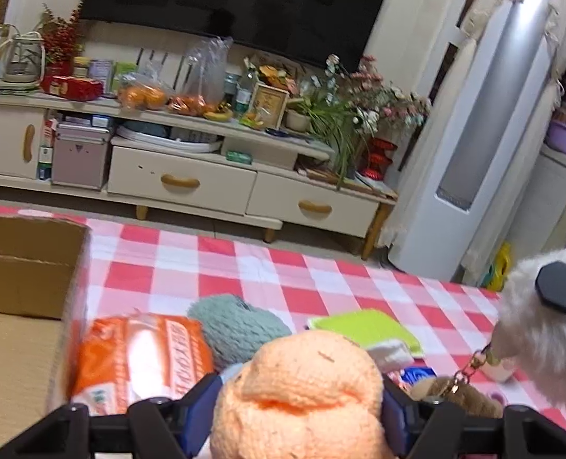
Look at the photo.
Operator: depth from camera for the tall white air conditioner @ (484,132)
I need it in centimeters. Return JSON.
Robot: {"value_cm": 130.3}
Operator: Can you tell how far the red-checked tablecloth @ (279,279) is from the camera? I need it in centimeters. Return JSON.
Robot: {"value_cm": 47.0}
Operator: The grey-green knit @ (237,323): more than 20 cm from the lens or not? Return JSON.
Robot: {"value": true}
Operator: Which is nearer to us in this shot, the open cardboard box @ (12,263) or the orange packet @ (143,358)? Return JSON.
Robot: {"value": "orange packet"}
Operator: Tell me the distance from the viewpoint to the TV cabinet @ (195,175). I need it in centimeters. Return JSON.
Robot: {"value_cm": 128.6}
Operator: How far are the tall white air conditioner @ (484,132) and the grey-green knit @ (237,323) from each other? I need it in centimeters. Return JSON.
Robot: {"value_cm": 135.3}
